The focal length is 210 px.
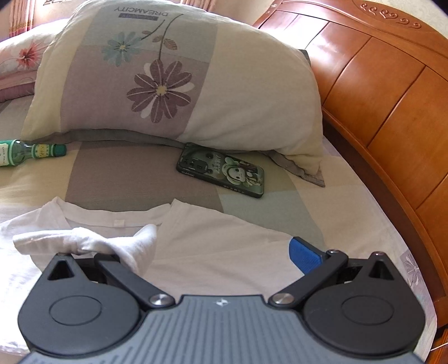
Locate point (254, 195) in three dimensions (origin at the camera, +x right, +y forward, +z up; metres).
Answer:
(0.056, 0.362, -0.012)

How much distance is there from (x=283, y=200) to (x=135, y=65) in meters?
0.35

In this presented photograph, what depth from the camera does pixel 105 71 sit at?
257 millimetres

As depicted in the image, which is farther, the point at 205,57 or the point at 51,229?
the point at 205,57

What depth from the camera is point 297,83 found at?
369 millimetres

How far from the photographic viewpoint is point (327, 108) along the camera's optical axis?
680mm

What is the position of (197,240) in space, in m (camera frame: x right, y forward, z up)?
(-0.032, 0.266, -0.067)

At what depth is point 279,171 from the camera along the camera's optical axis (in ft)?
1.41

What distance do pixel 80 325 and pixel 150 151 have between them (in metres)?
0.35

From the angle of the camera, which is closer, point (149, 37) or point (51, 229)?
point (51, 229)

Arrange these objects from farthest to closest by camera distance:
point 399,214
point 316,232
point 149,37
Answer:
point 399,214, point 316,232, point 149,37

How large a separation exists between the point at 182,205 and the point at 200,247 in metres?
0.07

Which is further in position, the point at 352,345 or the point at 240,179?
the point at 240,179

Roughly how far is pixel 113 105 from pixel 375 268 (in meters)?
0.37

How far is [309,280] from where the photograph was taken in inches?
2.70

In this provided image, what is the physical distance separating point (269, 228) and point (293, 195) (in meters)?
0.11

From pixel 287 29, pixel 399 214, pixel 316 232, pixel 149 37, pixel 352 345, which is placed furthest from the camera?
pixel 287 29

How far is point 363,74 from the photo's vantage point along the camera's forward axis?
0.53 metres

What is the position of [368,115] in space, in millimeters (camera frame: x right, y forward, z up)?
(478, 524, 239)

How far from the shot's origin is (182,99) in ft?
1.03

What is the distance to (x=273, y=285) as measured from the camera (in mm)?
246

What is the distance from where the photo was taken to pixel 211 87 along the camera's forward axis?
0.32 metres

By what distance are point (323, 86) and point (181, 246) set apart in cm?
78.9
